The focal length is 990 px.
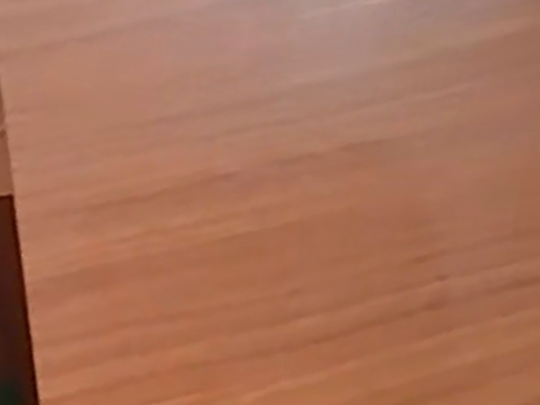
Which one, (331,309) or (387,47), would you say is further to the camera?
(387,47)

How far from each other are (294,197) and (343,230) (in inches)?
1.28

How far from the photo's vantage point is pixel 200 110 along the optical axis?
540 mm

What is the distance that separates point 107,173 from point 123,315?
9.0 cm

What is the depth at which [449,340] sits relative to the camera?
0.43 m

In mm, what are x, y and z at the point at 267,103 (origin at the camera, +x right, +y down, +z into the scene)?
(-1, -54, 541)

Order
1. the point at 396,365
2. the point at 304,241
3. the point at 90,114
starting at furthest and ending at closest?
1. the point at 90,114
2. the point at 304,241
3. the point at 396,365

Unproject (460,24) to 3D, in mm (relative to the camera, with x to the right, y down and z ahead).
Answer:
(112, -105, 579)

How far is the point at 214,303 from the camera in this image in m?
0.46

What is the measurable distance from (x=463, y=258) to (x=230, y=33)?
0.21 metres

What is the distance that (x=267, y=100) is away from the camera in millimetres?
543

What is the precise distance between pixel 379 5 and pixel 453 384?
0.853ft

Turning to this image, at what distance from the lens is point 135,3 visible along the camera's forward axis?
0.61 metres

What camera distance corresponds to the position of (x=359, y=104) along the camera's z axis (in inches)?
21.07

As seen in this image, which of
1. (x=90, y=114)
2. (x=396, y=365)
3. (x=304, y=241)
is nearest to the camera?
(x=396, y=365)

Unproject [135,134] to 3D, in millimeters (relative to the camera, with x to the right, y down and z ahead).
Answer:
(-72, -37, 531)

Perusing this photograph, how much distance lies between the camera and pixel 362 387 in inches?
16.54

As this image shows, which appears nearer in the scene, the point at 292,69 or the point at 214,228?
the point at 214,228

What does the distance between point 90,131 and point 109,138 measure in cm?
1.2

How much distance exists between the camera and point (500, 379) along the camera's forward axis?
419 millimetres

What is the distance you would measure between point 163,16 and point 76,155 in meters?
0.12

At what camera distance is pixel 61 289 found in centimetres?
46.5

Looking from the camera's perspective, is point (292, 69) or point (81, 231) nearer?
point (81, 231)
